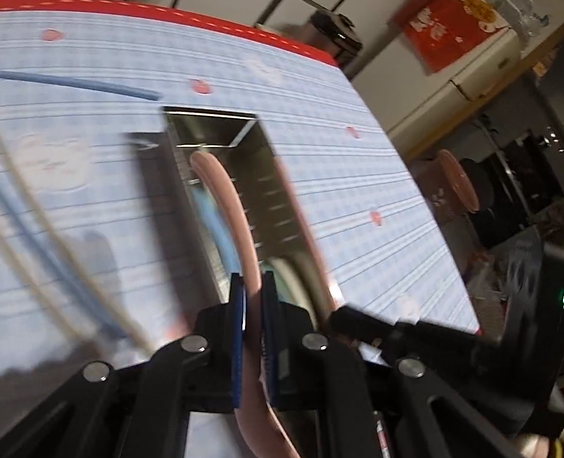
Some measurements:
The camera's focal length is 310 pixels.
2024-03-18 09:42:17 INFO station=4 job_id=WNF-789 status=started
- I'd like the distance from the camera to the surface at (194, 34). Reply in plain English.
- Somewhere near 0.353 meters.
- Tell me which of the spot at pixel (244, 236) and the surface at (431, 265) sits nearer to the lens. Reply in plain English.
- Going with the spot at pixel (244, 236).
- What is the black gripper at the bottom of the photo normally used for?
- Grasping and moving objects
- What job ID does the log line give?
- The job ID in the log line is WNF-789.
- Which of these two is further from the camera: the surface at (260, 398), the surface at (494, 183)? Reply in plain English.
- The surface at (494, 183) is farther.
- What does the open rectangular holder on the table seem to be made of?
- It seems to be made of shiny metal.
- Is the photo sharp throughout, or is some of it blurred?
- Some of it is blurred, including the long sticks on the left side.
